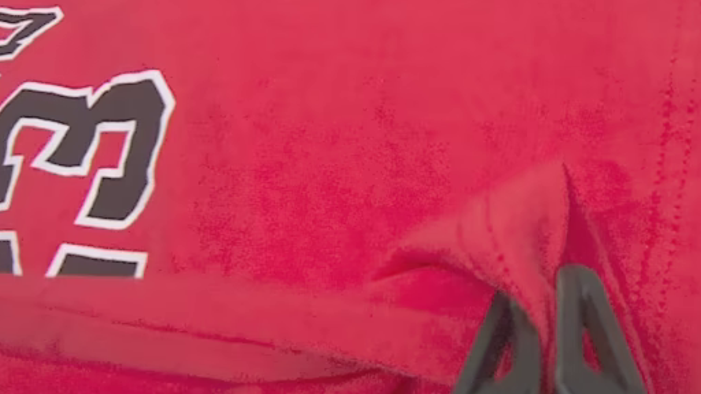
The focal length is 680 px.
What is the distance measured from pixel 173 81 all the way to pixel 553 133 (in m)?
0.113

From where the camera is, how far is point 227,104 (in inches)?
7.57

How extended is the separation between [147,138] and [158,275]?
0.044 meters

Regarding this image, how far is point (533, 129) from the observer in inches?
5.58

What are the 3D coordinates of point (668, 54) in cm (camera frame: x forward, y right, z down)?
(13.3, 6.6, -3.1)

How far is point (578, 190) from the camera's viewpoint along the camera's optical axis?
128 millimetres

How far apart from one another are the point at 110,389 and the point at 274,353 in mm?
50

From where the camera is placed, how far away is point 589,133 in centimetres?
13.4

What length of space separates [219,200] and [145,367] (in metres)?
0.041

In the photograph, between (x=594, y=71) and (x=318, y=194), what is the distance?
6.9cm

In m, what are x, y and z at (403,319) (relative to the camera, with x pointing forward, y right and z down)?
(0.125, 0.009, 0.022)

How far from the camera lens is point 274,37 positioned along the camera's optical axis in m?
0.196

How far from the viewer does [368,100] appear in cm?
16.9

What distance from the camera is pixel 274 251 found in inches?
6.39

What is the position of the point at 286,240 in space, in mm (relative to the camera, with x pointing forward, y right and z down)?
(162, -14, 10)

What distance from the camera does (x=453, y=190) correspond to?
0.146 meters

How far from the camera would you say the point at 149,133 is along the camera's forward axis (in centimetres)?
20.1
